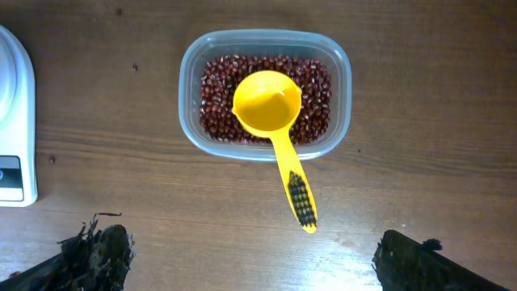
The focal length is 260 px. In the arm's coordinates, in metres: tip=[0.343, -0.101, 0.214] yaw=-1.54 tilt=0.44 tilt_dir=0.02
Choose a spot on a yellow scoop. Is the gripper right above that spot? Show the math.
Yellow scoop: at (266, 108)
Where the gripper would land: (256, 176)
Offset right in the picture ≈ 0.010 m
Offset up in the picture ≈ 0.074 m
Picture right, in the arm's axes = (cos(yaw), sin(yaw)) = (cos(-1.54), sin(-1.54)) = (0.031, -1.000)
Picture up, in the arm's axes = (-sin(yaw), cos(yaw)) = (1.000, 0.031)
Move = offset right × picture right + offset up × picture up = 0.010 × (0.031, -1.000) + 0.074 × (1.000, 0.031) = (0.074, -0.008) m
New position = tip + move = (0.343, -0.101) + (0.074, -0.008) = (0.417, -0.109) m
Distance to move = √(0.074² + (-0.008)²) = 0.074 m
Lined up (within 0.02 m)? 0.074 ≥ 0.02, so no
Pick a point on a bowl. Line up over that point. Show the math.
Bowl: at (302, 44)
Where the gripper would land: (256, 176)
Offset right in the picture ≈ 0.043 m
Offset up in the picture ≈ 0.133 m
Picture right, in the arm's axes = (cos(yaw), sin(yaw)) = (cos(-1.54), sin(-1.54)) = (0.031, -1.000)
Picture up, in the arm's axes = (-sin(yaw), cos(yaw)) = (1.000, 0.031)
Move = offset right × picture right + offset up × picture up = 0.043 × (0.031, -1.000) + 0.133 × (1.000, 0.031) = (0.134, -0.039) m
New position = tip + move = (0.343, -0.101) + (0.134, -0.039) = (0.477, -0.140) m
Distance to move = √(0.134² + (-0.039)²) = 0.140 m
Lined up to begin with (within 0.02 m)? 0.140 ≥ 0.02, so no
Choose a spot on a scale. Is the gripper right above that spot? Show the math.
Scale: at (18, 189)
Where the gripper would land: (256, 176)
Offset right in the picture ≈ -0.281 m
Offset up in the picture ≈ -0.014 m
Picture right, in the arm's axes = (cos(yaw), sin(yaw)) = (cos(-1.54), sin(-1.54)) = (0.031, -1.000)
Picture up, in the arm's axes = (-sin(yaw), cos(yaw)) = (1.000, 0.031)
Move = offset right × picture right + offset up × picture up = -0.281 × (0.031, -1.000) + (-0.014) × (1.000, 0.031) = (-0.023, 0.281) m
New position = tip + move = (0.343, -0.101) + (-0.023, 0.281) = (0.320, 0.180) m
Distance to move = √((-0.023)² + 0.281²) = 0.282 m
Lined up (within 0.02 m)? 0.282 ≥ 0.02, so no
